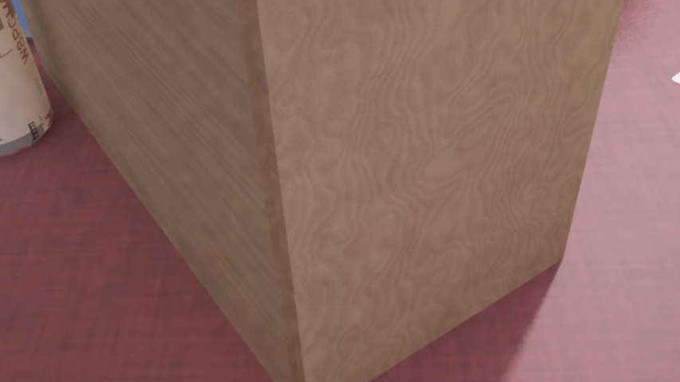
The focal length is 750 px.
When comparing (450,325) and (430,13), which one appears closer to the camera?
(430,13)

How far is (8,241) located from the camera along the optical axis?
457mm

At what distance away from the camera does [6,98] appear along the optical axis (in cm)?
49.0

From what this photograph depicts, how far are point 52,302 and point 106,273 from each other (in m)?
0.033

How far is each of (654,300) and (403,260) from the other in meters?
0.161

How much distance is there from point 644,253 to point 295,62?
0.928ft

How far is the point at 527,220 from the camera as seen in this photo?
1.235 ft

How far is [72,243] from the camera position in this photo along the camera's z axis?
0.453 m

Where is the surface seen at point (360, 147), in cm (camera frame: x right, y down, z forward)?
(0.7, -1.6, 27.1)

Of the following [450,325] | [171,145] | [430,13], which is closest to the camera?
[430,13]

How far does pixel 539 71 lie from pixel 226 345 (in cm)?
21.0

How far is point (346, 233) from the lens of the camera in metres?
0.295

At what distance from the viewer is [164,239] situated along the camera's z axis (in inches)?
17.82

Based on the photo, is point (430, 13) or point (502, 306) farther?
point (502, 306)

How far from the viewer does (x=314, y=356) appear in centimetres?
33.1

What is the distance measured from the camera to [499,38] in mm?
283

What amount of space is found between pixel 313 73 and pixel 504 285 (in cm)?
21.1

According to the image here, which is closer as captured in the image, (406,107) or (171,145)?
(406,107)

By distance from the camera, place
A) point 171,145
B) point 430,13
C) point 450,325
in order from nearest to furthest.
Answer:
point 430,13, point 171,145, point 450,325

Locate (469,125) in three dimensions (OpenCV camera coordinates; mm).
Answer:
(52, -27, 303)

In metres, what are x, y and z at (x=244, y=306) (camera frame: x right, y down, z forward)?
(-0.046, 0.056, 0.361)

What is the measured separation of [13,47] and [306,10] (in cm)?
33.1

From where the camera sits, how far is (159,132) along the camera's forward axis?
1.178ft
